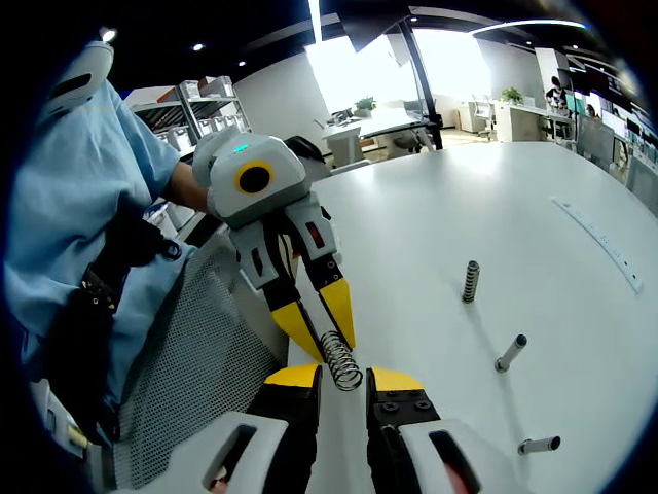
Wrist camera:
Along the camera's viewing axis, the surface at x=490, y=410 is 13.3 centimeters out.
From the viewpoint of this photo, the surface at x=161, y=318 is 18.3 centimeters away.
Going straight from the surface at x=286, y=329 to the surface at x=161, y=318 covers 17.3 centimeters.
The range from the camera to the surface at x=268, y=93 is 313.2 centimeters.
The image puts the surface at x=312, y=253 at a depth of 16.0 centimeters.
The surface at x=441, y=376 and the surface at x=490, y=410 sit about 6.8 centimeters from each other.
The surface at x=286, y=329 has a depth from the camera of 14.2 centimeters.
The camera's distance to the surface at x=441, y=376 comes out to 18.1 centimeters.
